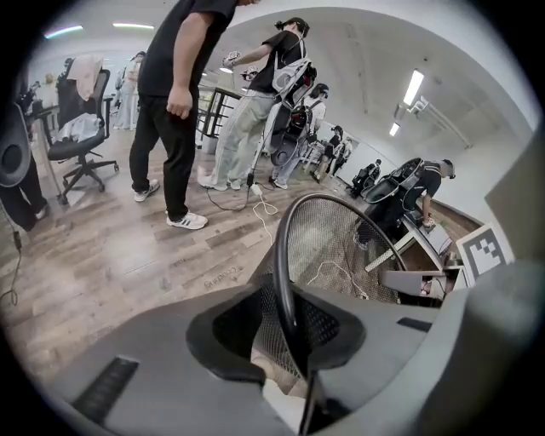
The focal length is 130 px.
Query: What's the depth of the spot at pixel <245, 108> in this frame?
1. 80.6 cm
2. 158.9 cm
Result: 1. 80.6 cm
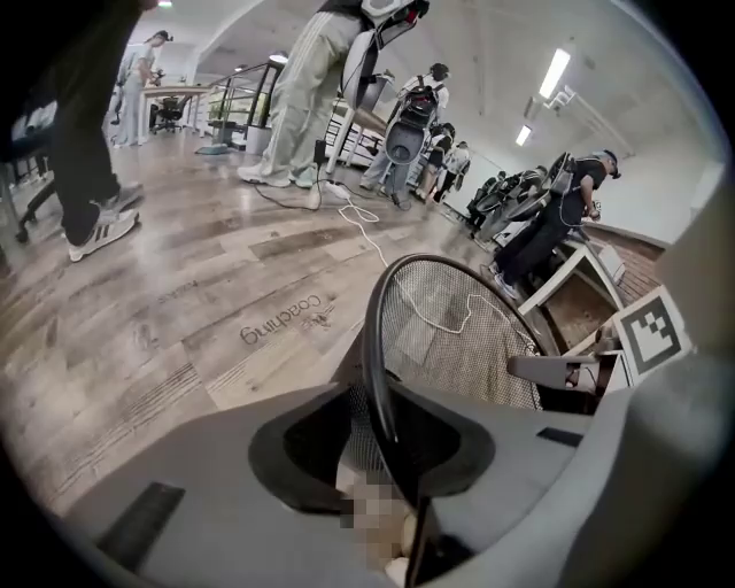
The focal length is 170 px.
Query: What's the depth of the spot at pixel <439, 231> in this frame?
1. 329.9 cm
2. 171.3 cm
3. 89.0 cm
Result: 2. 171.3 cm
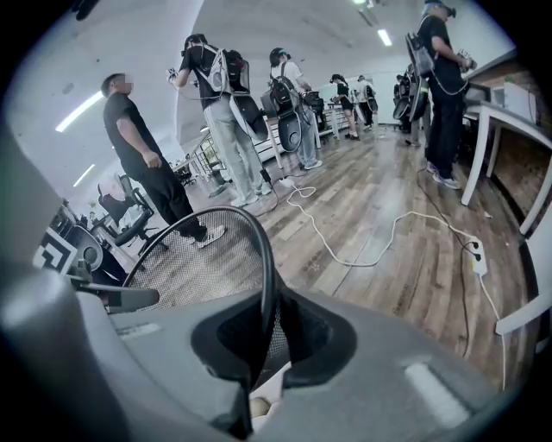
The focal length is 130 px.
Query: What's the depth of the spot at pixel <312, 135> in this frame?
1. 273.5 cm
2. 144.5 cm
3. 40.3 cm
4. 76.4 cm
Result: 2. 144.5 cm
